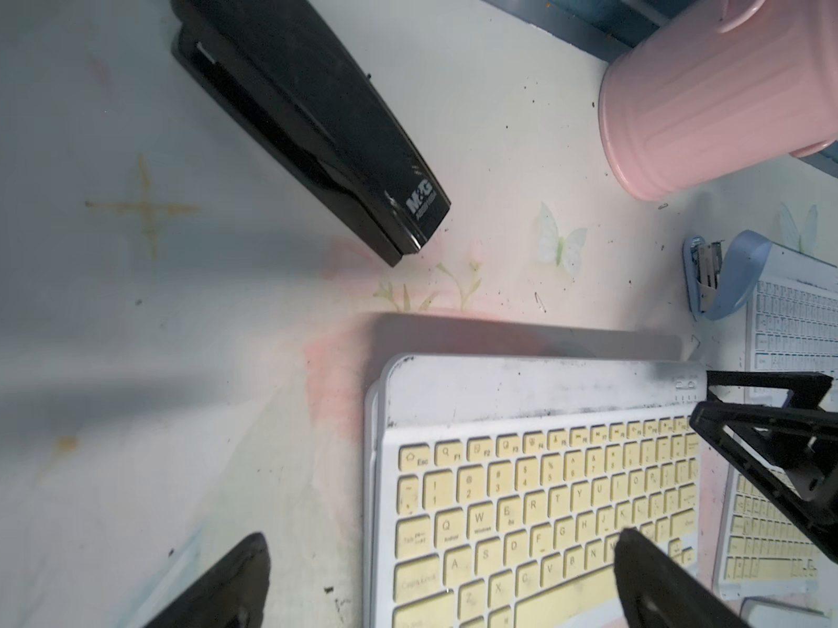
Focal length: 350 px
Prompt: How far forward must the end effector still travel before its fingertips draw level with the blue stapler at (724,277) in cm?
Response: Approx. 17.9 cm.

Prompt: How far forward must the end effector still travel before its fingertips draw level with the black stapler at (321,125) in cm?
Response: Approx. 6.4 cm.

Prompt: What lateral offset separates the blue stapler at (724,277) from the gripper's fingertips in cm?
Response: Probably 20.2 cm right.

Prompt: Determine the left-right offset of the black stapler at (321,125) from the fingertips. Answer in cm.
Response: Around 3.8 cm left.

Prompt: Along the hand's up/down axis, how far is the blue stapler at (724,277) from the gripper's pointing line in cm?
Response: Offset is 0.9 cm up.

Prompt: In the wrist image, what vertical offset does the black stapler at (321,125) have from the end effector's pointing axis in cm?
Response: Go 9.3 cm up.

